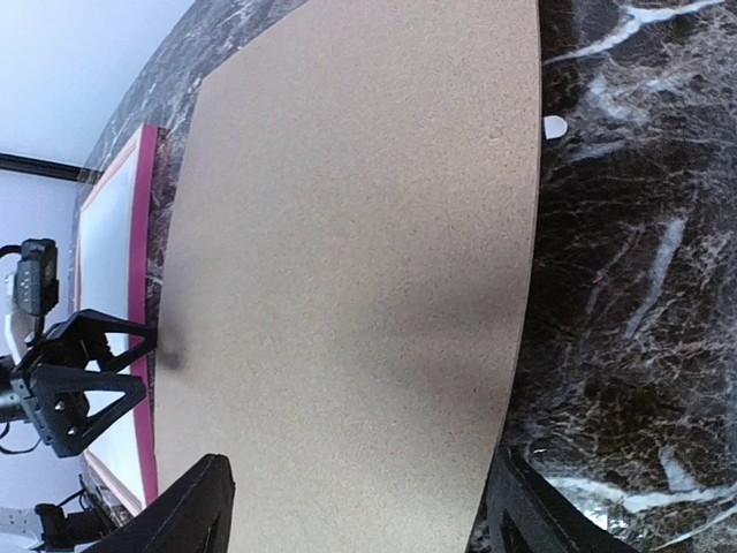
[request] What's the range from the camera to pixel (267, 447) in centimeters? Just the number.
[reply] 20.0
[request] Depth-wise, which is further back, pixel (386, 487) or pixel (114, 383)?
[reply] pixel (114, 383)
[request] If I drew a straight line from pixel (267, 447) to pixel (74, 179), how long would it be in centimeters? Just the number.
[reply] 93.0
[request] What is the distance between the camera and pixel (518, 514) in centimeters? Just the number.
[reply] 7.2
[request] Pixel (74, 179) — depth in centimeters? Just the number.
[reply] 77.7
[request] From this vantage point, how far off is pixel (241, 369) in centimeters? Just the number.
[reply] 22.2
[request] I'm checking: pixel (150, 286) further than 19 cm from the camera? (Y/N)
[reply] Y
